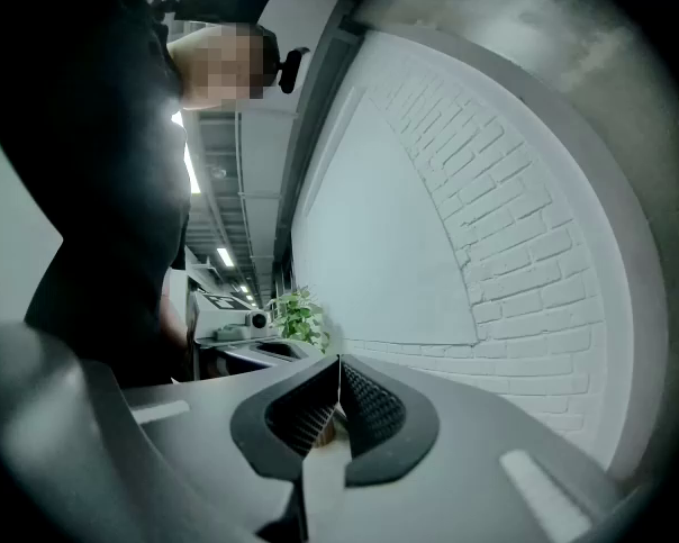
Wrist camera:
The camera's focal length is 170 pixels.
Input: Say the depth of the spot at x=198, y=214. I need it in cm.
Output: 219
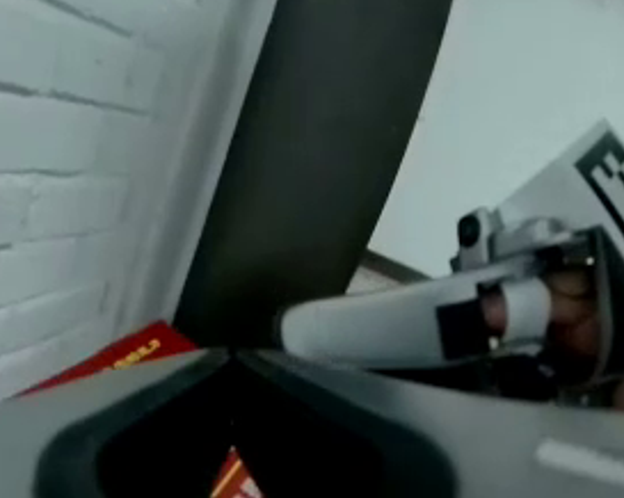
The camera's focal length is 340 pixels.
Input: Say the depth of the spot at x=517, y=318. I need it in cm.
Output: 13
